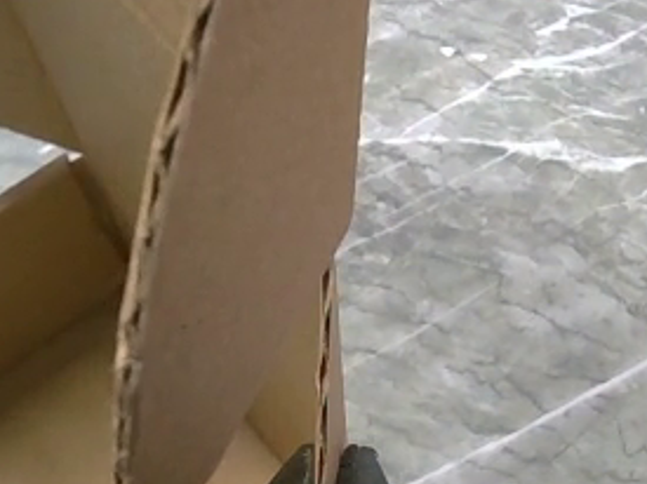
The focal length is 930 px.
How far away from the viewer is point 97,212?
242 mm

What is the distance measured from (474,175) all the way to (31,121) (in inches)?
5.84

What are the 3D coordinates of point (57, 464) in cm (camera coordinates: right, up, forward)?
(-7.4, -6.2, 25.4)

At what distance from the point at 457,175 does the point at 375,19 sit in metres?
0.069

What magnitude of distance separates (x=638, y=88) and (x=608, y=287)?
2.94 inches

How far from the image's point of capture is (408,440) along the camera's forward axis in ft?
0.826

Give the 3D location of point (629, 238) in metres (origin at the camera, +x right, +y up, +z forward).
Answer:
(0.092, 0.001, 0.277)

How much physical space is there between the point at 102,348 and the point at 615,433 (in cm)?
14.7

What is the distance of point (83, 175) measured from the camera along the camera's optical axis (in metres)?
0.228

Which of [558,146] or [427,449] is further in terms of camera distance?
[558,146]

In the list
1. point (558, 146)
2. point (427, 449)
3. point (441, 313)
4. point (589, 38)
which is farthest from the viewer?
point (589, 38)

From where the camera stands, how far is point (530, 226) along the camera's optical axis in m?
0.282

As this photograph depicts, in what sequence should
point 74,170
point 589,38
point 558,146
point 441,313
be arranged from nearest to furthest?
point 74,170 < point 441,313 < point 558,146 < point 589,38

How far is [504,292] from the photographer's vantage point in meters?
0.272

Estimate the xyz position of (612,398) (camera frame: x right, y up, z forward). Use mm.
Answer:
(81, -44, 252)

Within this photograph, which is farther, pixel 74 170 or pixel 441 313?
pixel 441 313

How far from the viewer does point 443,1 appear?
32.9 cm

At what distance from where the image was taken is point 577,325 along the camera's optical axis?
26.4cm

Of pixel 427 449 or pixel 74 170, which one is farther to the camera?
pixel 427 449

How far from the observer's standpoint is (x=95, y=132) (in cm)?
18.5

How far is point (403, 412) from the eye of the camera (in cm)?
25.6

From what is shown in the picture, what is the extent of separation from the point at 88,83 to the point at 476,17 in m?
0.194

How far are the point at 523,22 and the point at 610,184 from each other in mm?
69
